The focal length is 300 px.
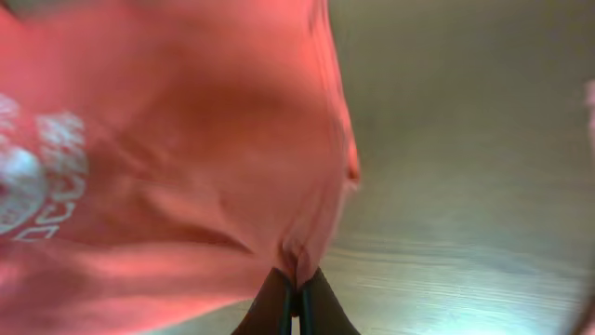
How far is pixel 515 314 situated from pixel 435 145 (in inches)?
7.15

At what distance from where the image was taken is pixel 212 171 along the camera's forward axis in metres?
0.335

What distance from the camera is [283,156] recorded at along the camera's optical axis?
333 mm

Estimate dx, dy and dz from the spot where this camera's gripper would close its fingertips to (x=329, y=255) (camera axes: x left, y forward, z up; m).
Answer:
(-0.038, 0.235, -0.062)

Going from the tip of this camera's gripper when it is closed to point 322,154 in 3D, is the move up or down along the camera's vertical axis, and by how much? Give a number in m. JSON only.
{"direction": "up", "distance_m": 0.047}

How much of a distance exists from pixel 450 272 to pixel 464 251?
0.082 feet

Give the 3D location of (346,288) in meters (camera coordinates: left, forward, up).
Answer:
(-0.056, 0.325, -0.131)

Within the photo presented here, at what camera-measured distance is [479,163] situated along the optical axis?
0.305 m

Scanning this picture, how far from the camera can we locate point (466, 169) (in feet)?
1.009

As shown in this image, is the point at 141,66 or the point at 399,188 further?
the point at 141,66

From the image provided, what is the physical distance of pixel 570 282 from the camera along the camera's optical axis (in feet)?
0.931

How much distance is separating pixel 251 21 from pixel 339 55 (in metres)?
0.106

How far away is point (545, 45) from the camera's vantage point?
0.299m

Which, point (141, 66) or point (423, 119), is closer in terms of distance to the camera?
point (423, 119)

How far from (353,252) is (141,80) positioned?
0.305 m

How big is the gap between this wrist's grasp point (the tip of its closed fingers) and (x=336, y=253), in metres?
0.246

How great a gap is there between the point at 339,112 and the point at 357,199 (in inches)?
3.88

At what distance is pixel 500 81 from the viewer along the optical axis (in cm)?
30.6

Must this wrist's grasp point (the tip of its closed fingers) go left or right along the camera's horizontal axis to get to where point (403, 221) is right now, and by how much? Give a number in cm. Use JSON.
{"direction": "right", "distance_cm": 11.5}

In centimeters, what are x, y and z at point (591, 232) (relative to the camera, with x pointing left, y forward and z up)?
(-28.0, 28.3, -6.2)

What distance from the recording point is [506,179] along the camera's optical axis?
0.299 m

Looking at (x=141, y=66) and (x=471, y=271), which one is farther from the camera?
(x=141, y=66)

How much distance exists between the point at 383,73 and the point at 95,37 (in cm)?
33.2

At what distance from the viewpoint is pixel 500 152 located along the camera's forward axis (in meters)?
0.302

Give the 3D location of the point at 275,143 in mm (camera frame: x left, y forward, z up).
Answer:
(21, 334, 25)
